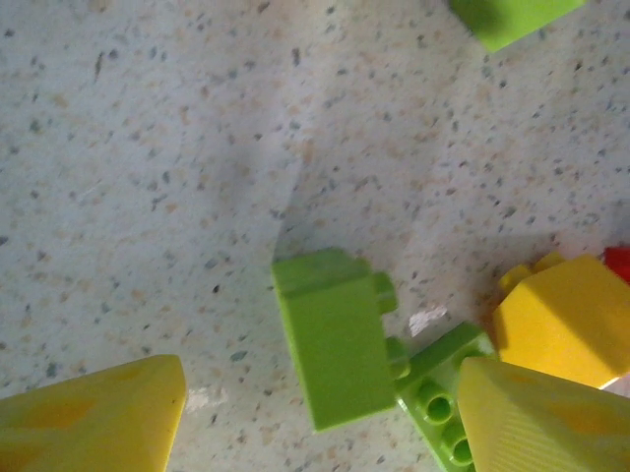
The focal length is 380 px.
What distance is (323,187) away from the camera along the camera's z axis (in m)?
0.105

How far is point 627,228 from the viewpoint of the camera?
0.409ft

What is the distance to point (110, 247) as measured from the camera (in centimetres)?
9.7

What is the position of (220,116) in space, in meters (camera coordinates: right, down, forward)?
(-0.024, -0.030, 0.098)

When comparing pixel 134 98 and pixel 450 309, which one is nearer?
pixel 134 98

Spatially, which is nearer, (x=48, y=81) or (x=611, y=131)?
(x=48, y=81)

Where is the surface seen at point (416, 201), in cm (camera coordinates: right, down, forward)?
(2.9, -1.0, 11.0)

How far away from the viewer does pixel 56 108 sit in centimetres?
9.1

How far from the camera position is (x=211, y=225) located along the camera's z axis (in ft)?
0.331

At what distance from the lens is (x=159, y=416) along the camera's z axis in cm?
8.2

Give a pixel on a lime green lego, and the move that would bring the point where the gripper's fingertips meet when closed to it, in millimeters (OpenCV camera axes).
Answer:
[335, 335], offset (3, -14, -16)

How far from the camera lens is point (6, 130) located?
90 mm

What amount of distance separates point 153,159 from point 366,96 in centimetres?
5.9

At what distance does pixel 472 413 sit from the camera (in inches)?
3.35

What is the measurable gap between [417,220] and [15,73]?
0.108 m

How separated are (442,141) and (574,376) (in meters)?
0.069

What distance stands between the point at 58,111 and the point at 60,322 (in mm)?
52

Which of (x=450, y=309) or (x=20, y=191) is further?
(x=450, y=309)
